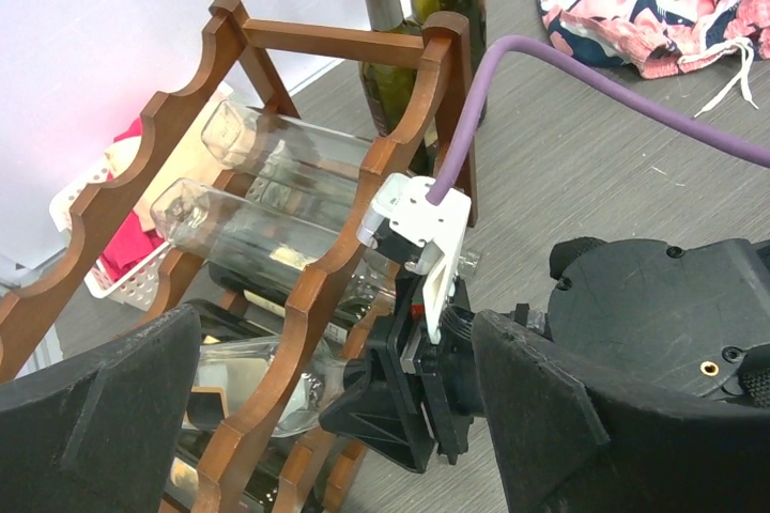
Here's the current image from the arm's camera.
With 12 o'clock as straight ahead, which is closer to the direction of the dark brown scalloped rack seen at column 240, row 36 for a viewer in front of the camera looking back at it: 3 o'clock or 9 o'clock? Format: JSON
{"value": "3 o'clock"}
To come at the bottle seen at column 387, row 80 from its side facing away from the gripper, should you approach it from its left or right, in the camera's view? Format: JSON
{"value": "right"}
If you had to nudge the bottle seen at column 387, row 80 out of the gripper's reach, which direction, right or left, in the camera frame would you nudge it? Format: JSON
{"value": "right"}
